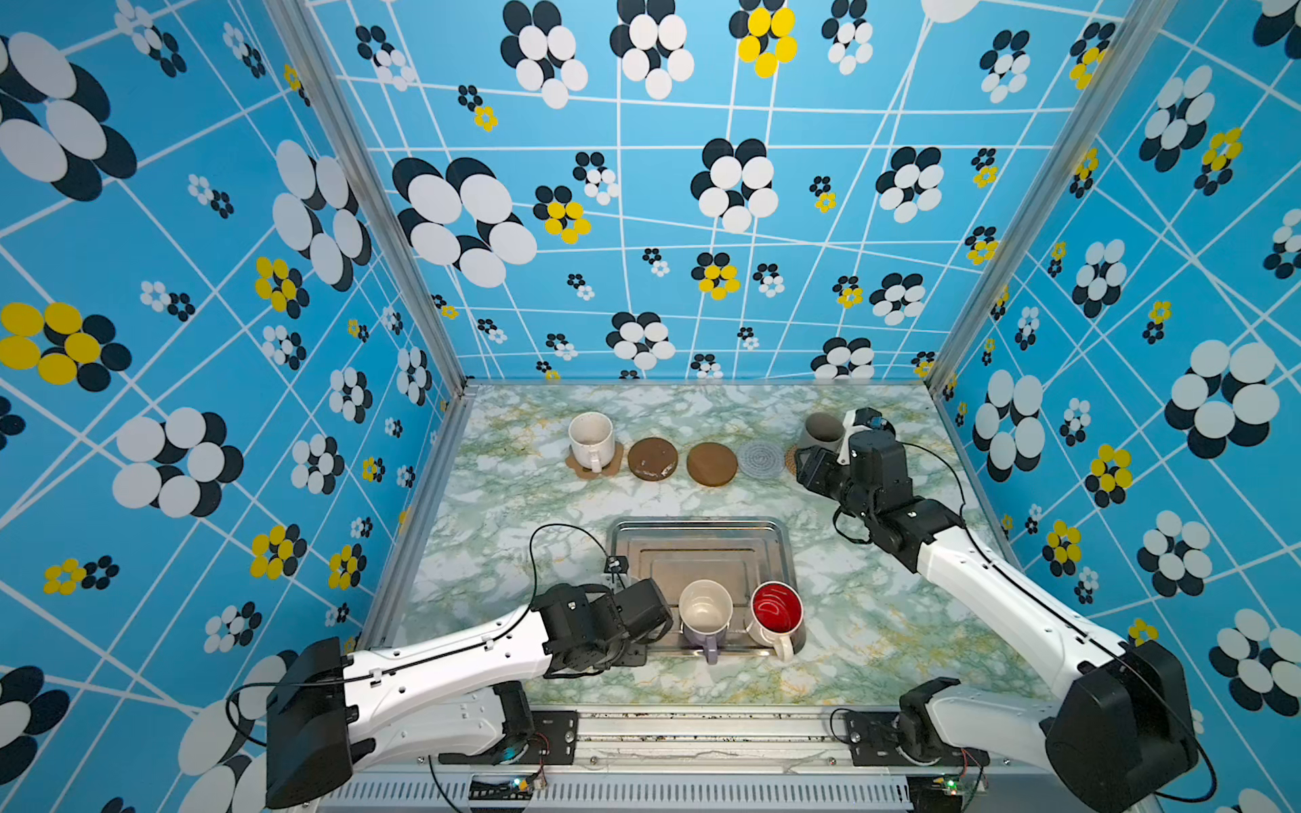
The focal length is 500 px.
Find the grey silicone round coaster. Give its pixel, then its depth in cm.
(759, 459), 107.6 cm
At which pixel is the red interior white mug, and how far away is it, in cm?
(777, 608), 86.0 cm
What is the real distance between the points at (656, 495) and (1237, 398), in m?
0.85
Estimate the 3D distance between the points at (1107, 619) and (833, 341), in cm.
70.8
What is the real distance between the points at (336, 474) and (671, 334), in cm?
72.4
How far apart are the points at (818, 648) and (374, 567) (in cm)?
81.4
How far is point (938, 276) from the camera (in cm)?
104.4
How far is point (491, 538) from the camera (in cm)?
97.3
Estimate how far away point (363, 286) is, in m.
0.90
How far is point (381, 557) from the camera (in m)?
1.00
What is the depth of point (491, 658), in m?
0.49
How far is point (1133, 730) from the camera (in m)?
0.40
